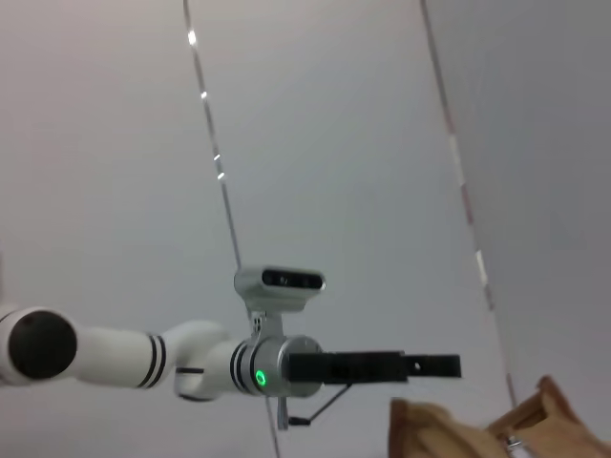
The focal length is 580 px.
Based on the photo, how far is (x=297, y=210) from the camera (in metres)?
0.926

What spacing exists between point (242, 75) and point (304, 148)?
0.150m

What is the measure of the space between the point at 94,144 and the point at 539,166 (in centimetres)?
64.2

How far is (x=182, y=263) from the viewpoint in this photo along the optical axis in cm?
86.9

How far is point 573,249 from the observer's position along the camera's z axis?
792mm

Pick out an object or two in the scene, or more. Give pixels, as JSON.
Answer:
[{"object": "bag", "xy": [478, 428]}]

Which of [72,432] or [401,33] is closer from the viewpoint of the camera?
[72,432]

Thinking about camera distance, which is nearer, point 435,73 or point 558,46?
point 558,46

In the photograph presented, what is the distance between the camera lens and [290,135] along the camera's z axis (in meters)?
0.935

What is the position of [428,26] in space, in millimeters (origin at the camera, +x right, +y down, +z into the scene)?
(202, -356, 1014)

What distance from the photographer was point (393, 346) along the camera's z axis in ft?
3.104

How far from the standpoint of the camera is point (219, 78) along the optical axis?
913 millimetres

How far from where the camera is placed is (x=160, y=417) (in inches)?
33.33

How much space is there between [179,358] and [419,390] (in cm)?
49.1

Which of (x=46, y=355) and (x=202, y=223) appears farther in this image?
(x=202, y=223)

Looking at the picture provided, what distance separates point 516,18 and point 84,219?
0.676 metres

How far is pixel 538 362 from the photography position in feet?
2.975

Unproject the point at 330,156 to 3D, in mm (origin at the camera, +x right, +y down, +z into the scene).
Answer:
(31, -123, 950)
